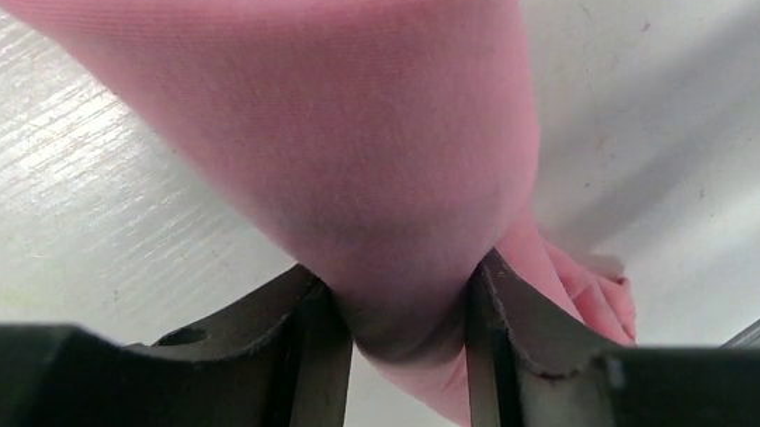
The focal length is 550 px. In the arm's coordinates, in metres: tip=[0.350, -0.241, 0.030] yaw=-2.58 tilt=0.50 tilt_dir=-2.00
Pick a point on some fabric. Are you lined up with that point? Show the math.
Fabric: at (335, 70)
Where the gripper would land: (413, 238)
Offset right in the picture ≈ -0.022 m
Offset up in the picture ≈ 0.063 m
Picture right, in the arm's axes = (cos(yaw), sin(yaw)) = (cos(-2.58), sin(-2.58)) = (-0.846, -0.533)
Picture up, in the arm's axes = (-sin(yaw), cos(yaw)) = (0.533, -0.846)
Move = offset right × picture right + offset up × picture up = -0.022 × (-0.846, -0.533) + 0.063 × (0.533, -0.846) = (0.052, -0.042) m
Goal = tip + move = (0.350, -0.241) + (0.052, -0.042) = (0.402, -0.283) m
Distance to move = √(0.052² + (-0.042)²) = 0.067 m
Lined up (within 0.02 m)? 0.067 ≥ 0.02, so no
